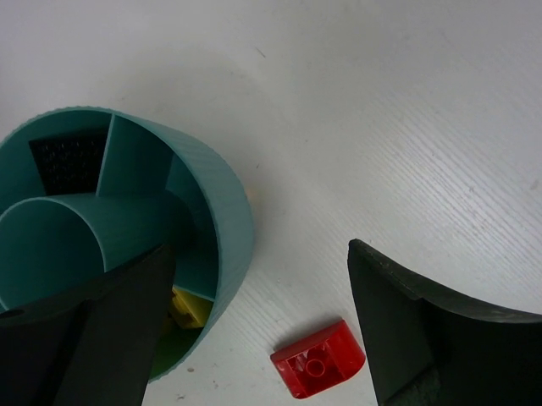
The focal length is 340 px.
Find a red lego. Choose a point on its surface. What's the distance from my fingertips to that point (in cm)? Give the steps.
Where the fingertips would meet: pixel (260, 249), depth: about 14.9 cm
Red lego: pixel (326, 359), depth: about 22.7 cm
Forward = object depth - fingertip depth = 22.7 - 14.9 = 7.8 cm
Right of the fingertips: about 4.2 cm
Down from the fingertips: about 8.6 cm
Total distance = sqrt(forward^2 + right^2 + down^2) = sqrt(7.8^2 + 4.2^2 + 8.6^2) = 12.3 cm
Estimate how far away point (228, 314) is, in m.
0.259
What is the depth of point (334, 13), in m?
0.227
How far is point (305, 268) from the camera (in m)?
0.245
